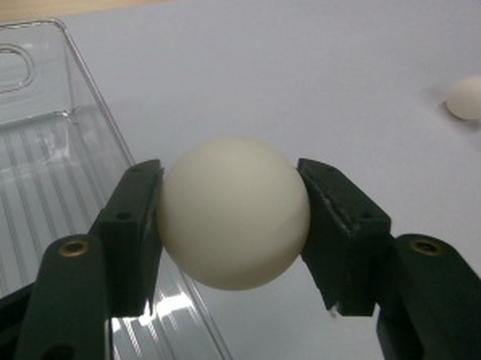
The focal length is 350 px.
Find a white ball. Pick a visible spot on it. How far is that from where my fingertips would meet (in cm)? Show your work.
Where the fingertips would meet: at (225, 189), depth ~ 11.4 cm
White ball: at (473, 99), depth ~ 30.3 cm
Ahead = object depth - fingertip depth = 30.3 - 11.4 = 18.9 cm
Right of the fingertips ~ 23.3 cm
Down from the fingertips ~ -6.6 cm
Total distance = sqrt(ahead**2 + right**2 + down**2) = sqrt(18.9**2 + 23.3**2 + (-6.6)**2) = 30.7 cm
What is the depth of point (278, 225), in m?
0.07
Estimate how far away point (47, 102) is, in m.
0.25
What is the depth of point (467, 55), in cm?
39.9
